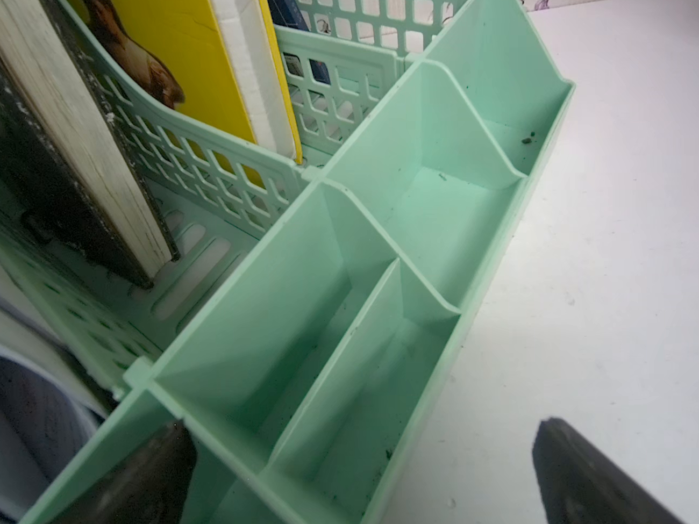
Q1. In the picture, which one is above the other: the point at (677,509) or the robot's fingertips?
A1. the robot's fingertips

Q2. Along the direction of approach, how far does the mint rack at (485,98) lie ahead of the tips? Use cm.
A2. 20.1

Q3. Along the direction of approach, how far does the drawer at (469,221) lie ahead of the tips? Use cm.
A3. 11.2

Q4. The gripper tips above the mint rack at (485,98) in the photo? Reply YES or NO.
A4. NO

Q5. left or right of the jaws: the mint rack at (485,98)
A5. right

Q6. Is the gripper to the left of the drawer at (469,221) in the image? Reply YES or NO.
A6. YES

